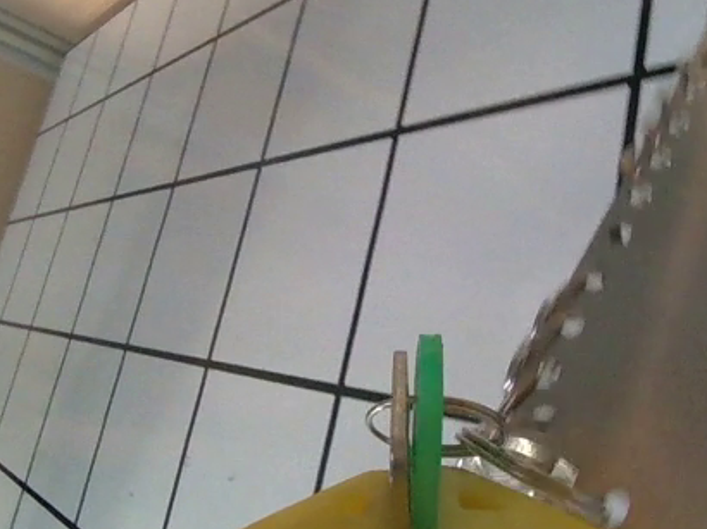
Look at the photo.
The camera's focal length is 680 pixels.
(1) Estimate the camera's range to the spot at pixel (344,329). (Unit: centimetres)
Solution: around 25.3 centimetres
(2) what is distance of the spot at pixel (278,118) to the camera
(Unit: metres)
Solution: around 0.341 metres
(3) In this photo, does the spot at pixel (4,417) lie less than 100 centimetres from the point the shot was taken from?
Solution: yes
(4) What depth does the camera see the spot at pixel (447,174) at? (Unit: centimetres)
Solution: around 23.4 centimetres
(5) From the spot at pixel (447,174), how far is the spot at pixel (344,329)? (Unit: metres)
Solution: around 0.068 metres
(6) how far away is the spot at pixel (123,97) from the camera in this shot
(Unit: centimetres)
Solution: around 55.5 centimetres
